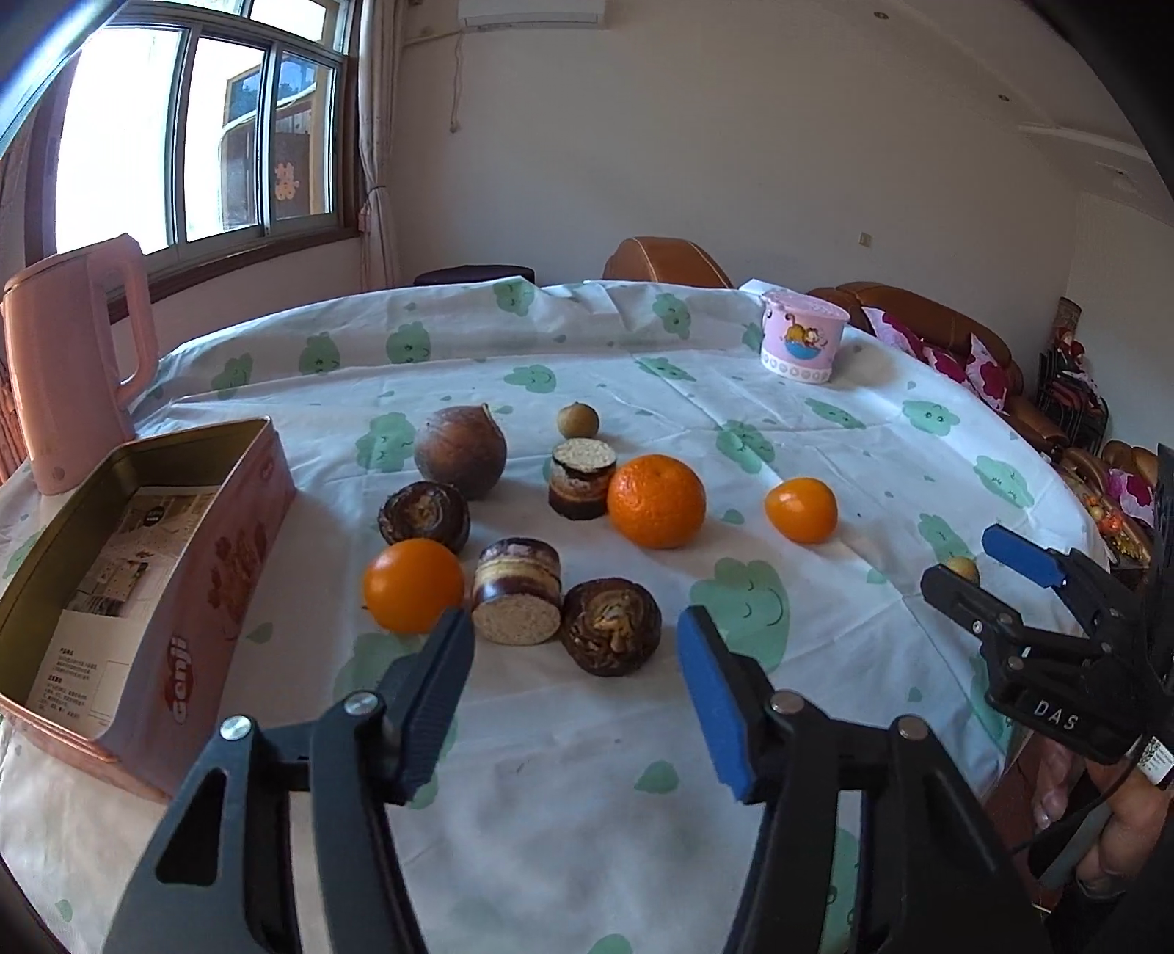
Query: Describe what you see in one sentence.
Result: Two gripper jaws reach over a table with a white and green patterned cloth, where orange fruits, dark brown round items and cut pieces lie near an open tin, with a second gripper at the right.
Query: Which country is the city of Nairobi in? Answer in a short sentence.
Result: Nairobi is in Kenya.
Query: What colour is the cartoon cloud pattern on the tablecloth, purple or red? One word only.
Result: Green
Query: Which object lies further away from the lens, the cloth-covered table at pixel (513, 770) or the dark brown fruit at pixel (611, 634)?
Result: the dark brown fruit
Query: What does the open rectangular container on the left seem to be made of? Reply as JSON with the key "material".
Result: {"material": "metal"}
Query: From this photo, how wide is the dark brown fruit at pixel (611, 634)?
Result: 0.035 m
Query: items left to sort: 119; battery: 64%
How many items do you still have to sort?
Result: I still have 119 items to sort.
